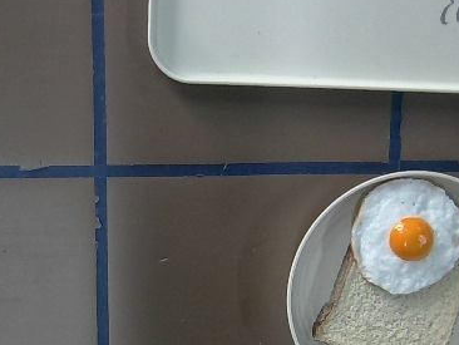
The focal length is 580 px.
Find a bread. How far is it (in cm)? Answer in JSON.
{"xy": [401, 331], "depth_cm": 47.5}
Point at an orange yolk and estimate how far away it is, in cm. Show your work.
Position in the image: (409, 237)
Endpoints: (390, 238), (433, 238)
Apparent span = 433 - 390 = 43 px
Actual span ≈ 3.2 cm
Depth = focal length * actual span / apparent span = 580 * 3.2 / 43 = 43.2 cm
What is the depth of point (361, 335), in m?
0.473
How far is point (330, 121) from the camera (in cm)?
46.9
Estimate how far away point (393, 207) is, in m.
0.452
